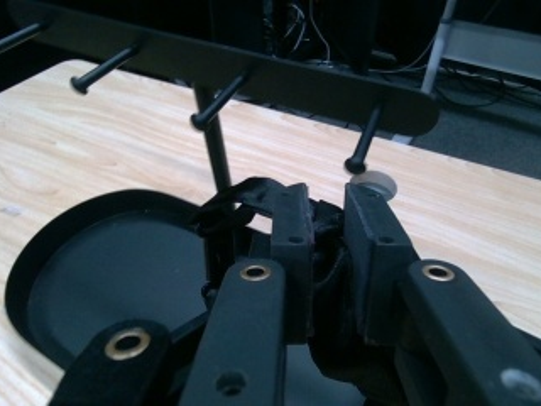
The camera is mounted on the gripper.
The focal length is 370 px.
Which has the larger depth value, point <413, 290> or point <391, 56>?
Farther: point <391, 56>
Which has the larger depth value, point <533, 131> or point <538, 200>?
Farther: point <533, 131>
Which has the larger depth value, point <252, 31> or point <519, 207>?
Farther: point <252, 31>
Find the depth of point <426, 29>.
It's about 5.4 ft away.
Distance, point <533, 131> to point <391, 56>?
Roughly 2.5 ft in a straight line.
